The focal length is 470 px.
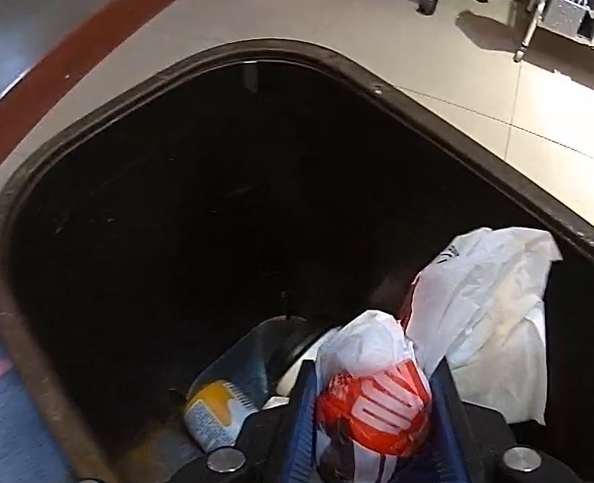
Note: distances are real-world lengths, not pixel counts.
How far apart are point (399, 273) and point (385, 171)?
0.08 metres

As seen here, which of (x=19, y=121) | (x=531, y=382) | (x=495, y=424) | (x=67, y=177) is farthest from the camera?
(x=19, y=121)

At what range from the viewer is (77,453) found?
0.423 ft

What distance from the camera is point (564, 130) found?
3.474 ft

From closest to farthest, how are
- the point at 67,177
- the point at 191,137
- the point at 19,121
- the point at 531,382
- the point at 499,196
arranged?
the point at 531,382
the point at 499,196
the point at 67,177
the point at 191,137
the point at 19,121

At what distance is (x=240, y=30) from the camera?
4.227 ft

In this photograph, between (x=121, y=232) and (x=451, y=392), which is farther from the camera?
(x=121, y=232)

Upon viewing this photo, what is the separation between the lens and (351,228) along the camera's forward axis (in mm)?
297

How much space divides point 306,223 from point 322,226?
0.040ft

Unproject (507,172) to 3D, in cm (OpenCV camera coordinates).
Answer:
(9.0, -3.1, 18.8)

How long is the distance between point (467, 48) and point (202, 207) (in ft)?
4.06

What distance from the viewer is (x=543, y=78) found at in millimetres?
1188

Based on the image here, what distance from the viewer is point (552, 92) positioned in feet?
3.77

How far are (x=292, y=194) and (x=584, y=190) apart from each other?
0.93 m

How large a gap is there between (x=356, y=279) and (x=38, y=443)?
0.24 meters

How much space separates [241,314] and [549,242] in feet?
1.07

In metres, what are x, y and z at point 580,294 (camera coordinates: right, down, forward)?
(0.122, 0.023, 0.177)

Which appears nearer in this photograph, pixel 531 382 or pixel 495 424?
pixel 495 424

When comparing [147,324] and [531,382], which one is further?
[147,324]

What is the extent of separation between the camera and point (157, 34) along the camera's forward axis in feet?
4.23

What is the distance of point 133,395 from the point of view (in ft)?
1.09

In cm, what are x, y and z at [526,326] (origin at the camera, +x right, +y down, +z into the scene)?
(6.4, 2.4, 12.0)

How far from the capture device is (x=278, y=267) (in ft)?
1.28
